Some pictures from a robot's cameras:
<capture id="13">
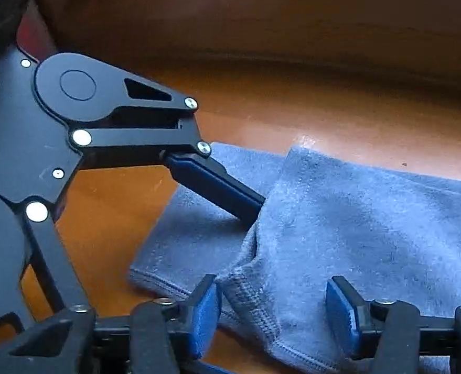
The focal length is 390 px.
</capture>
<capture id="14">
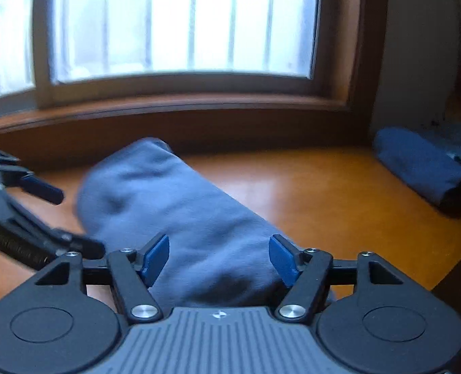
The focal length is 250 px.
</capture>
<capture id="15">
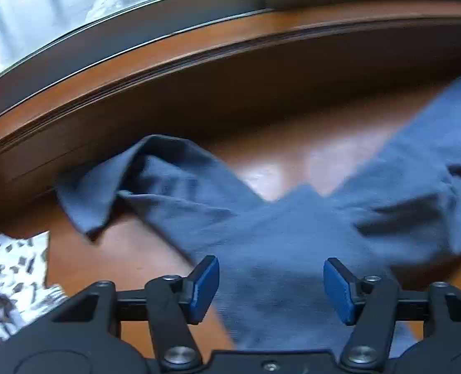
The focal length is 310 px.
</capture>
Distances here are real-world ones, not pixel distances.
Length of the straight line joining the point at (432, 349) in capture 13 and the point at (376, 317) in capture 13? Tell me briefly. Approximately 0.019 m.
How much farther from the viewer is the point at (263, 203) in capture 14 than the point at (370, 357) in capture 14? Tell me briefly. 0.399 m.
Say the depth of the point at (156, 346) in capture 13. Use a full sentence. The camera is 0.077 m from the point at (156, 346) in capture 13.
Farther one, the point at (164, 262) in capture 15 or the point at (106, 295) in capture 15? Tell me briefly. the point at (164, 262) in capture 15
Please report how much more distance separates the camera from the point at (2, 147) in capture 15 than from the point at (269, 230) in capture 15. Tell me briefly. Approximately 0.088 m.
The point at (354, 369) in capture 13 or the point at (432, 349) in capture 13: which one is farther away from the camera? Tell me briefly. The point at (354, 369) in capture 13, by depth.
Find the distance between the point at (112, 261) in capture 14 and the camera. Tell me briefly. 0.085 m or so.
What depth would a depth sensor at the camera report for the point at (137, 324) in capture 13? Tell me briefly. Its depth is about 0.086 m.
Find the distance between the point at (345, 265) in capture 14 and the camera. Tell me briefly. Around 0.086 m.
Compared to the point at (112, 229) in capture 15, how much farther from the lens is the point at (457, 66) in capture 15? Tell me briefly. The point at (457, 66) in capture 15 sits 0.074 m further back.
